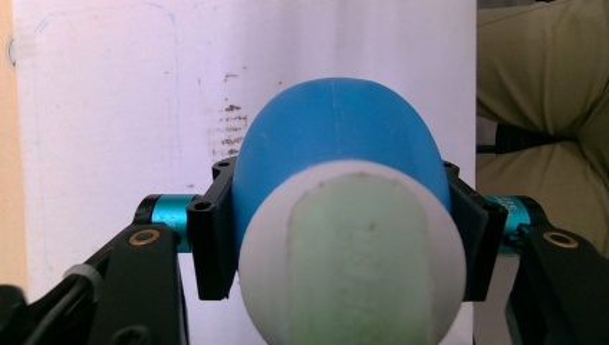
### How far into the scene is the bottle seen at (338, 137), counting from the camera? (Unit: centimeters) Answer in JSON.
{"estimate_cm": 7.8}

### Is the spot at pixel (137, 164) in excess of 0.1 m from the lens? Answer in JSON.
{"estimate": true}

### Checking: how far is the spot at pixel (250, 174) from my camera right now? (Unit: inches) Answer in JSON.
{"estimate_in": 3.3}

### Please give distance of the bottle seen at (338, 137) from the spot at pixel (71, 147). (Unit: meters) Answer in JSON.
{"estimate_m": 0.392}

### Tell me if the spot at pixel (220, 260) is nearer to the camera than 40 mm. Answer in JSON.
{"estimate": false}

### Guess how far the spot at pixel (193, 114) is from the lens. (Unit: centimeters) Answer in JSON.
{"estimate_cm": 33.1}

